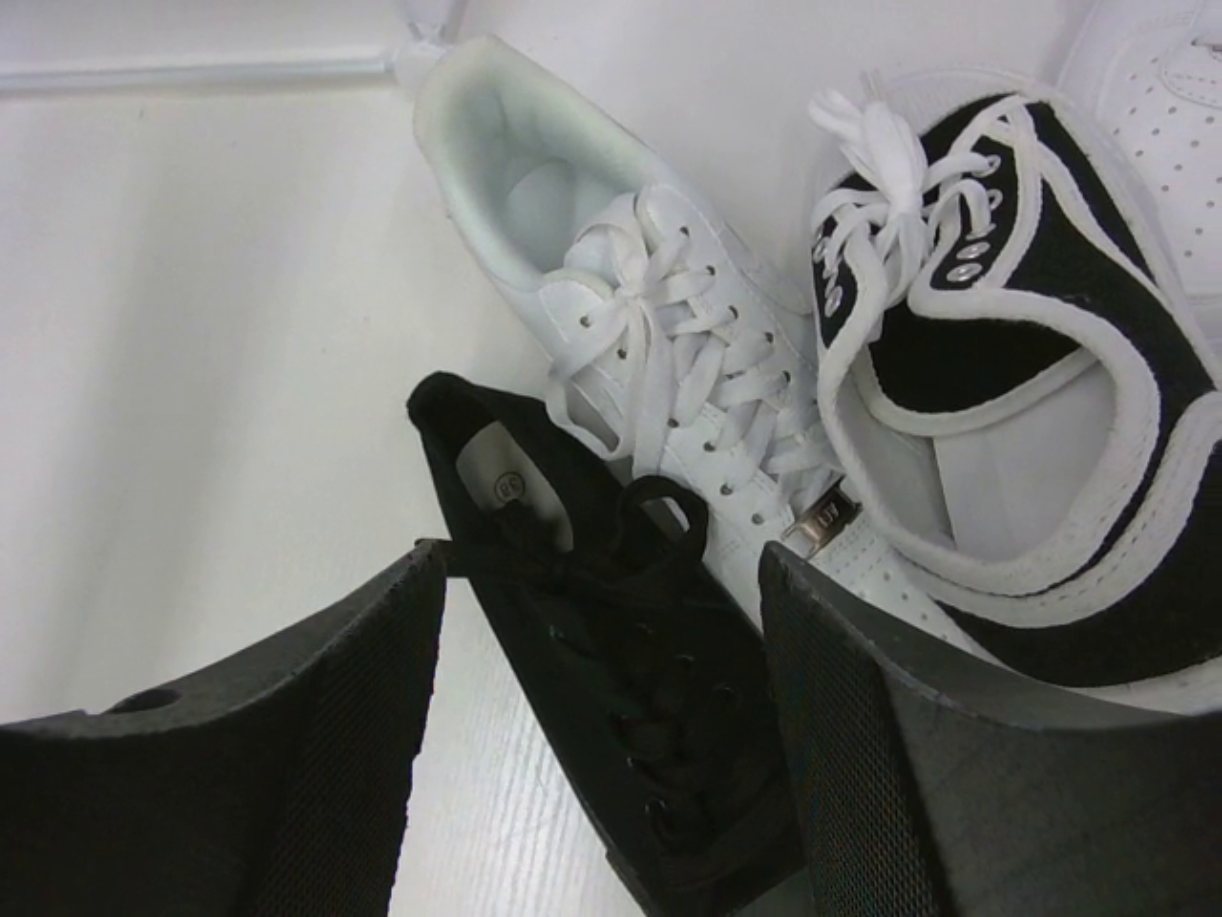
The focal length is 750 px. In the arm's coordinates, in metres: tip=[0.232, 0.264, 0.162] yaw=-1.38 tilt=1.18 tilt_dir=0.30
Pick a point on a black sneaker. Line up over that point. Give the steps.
Black sneaker: pixel (638, 663)
Spot straight below the gripper: (676, 610)
Offset right in the image ≈ -0.012 m
Offset up in the image ≈ -0.016 m
Image right, in the arm's axes = (cos(yaw), sin(yaw)) = (cos(-1.38), sin(-1.38)) = (0.190, -0.982)
Image up, in the arm's axes = (-sin(yaw), cos(yaw)) = (0.982, 0.190)
Move = offset right × image right + offset up × image up = -0.012 × (0.190, -0.982) + (-0.016) × (0.982, 0.190) = (-0.018, 0.009) m
Goal = tip + move = (0.232, 0.264) + (-0.018, 0.009) = (0.214, 0.273) m
Length of the move = √((-0.018)² + 0.009²) = 0.02012 m
Lined up already (within 0.02 m)? 0.02012 ≥ 0.02, so no
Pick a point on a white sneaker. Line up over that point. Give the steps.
White sneaker: pixel (659, 319)
Spot straight below the gripper: (676, 610)
Offset right in the image ≈ 0.006 m (as if seen from straight overhead; perspective puts the point's pixel left of the landing spot)
Offset up in the image ≈ 0.078 m
Image right, in the arm's axes = (cos(yaw), sin(yaw)) = (cos(-1.38), sin(-1.38)) = (0.190, -0.982)
Image up, in the arm's axes = (-sin(yaw), cos(yaw)) = (0.982, 0.190)
Move = offset right × image right + offset up × image up = 0.006 × (0.190, -0.982) + 0.078 × (0.982, 0.190) = (0.078, 0.009) m
Goal = tip + move = (0.232, 0.264) + (0.078, 0.009) = (0.310, 0.273) m
Length of the move = √(0.078² + 0.009²) = 0.079 m
Lined up already (within 0.02 m)? 0.079 ≥ 0.02, so no
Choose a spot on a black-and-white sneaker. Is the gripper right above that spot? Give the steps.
Black-and-white sneaker: pixel (1020, 402)
Spot straight below the gripper: (676, 610)
Offset right in the image ≈ 0.101 m
Offset up in the image ≈ 0.049 m
Image right, in the arm's axes = (cos(yaw), sin(yaw)) = (cos(-1.38), sin(-1.38)) = (0.190, -0.982)
Image up, in the arm's axes = (-sin(yaw), cos(yaw)) = (0.982, 0.190)
Move = offset right × image right + offset up × image up = 0.101 × (0.190, -0.982) + 0.049 × (0.982, 0.190) = (0.067, -0.090) m
Goal = tip + move = (0.232, 0.264) + (0.067, -0.090) = (0.299, 0.174) m
Length of the move = √(0.067² + (-0.090)²) = 0.112 m
Lined up (within 0.02 m)? 0.112 ≥ 0.02, so no
